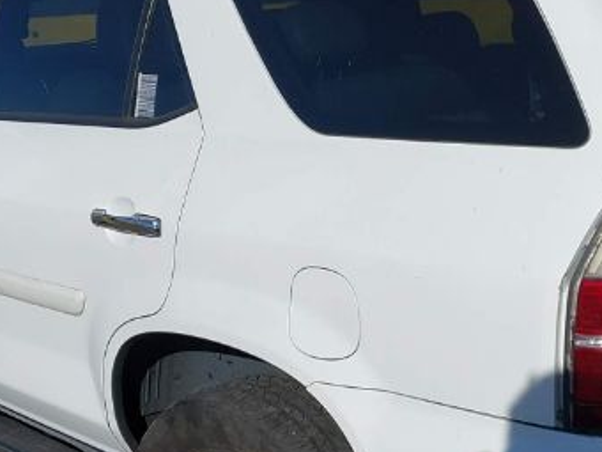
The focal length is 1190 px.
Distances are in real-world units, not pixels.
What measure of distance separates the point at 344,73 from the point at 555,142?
1.82 ft

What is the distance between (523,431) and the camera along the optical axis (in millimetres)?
2025

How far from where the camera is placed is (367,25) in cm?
245

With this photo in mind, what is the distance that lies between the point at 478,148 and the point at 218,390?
826 millimetres

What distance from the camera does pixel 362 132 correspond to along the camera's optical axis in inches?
91.4

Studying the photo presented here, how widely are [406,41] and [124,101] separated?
809 mm

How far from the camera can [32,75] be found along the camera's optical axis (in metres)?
3.26

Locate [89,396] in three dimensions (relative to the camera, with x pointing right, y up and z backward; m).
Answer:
(-0.53, -0.43, -3.03)

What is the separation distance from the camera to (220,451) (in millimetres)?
2545

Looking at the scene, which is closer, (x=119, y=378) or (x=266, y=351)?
(x=266, y=351)

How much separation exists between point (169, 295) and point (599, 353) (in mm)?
1040

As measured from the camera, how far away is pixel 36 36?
3.33m

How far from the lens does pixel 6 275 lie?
317cm

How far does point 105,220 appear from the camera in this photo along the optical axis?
2.78 metres

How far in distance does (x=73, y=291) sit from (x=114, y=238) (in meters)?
0.24

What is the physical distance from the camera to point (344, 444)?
2.34 meters

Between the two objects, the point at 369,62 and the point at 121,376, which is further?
the point at 121,376

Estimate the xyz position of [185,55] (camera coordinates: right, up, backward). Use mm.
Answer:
(-258, 381, -2696)

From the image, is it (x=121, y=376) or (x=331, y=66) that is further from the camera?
(x=121, y=376)

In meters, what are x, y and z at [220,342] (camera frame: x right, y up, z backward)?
(-0.17, -0.25, -2.52)

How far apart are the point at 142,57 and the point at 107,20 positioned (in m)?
0.26
